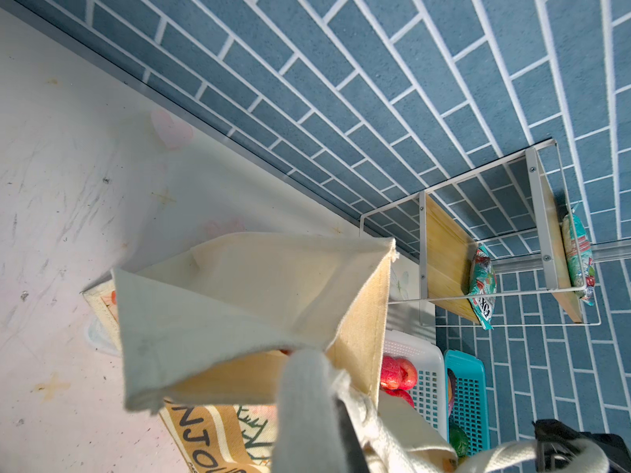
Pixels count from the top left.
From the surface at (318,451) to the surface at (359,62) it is 0.35m.
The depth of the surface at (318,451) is 0.07m.
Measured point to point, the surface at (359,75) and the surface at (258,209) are 0.24m apart.
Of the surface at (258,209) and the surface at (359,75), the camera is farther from the surface at (258,209).
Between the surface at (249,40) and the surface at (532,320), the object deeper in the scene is the surface at (532,320).
